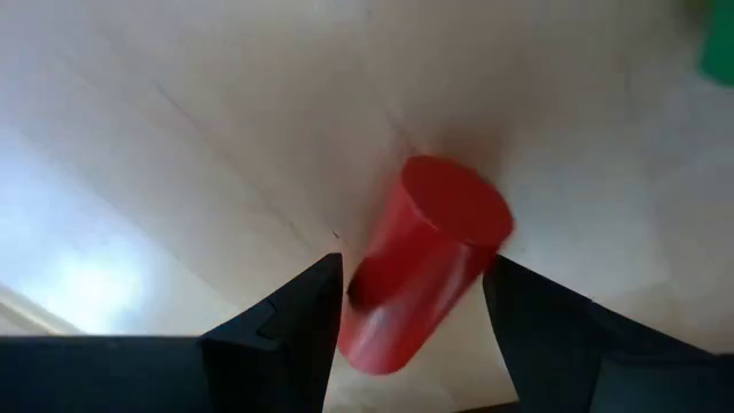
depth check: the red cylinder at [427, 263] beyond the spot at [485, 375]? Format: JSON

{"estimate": false}

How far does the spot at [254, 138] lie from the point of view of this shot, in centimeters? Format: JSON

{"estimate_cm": 9.8}

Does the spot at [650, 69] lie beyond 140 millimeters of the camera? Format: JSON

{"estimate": false}

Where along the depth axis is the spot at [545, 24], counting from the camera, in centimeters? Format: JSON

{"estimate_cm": 7.5}

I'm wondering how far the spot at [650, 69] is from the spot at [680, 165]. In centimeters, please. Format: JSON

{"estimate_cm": 2.9}

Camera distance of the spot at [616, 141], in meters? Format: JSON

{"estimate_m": 0.089}

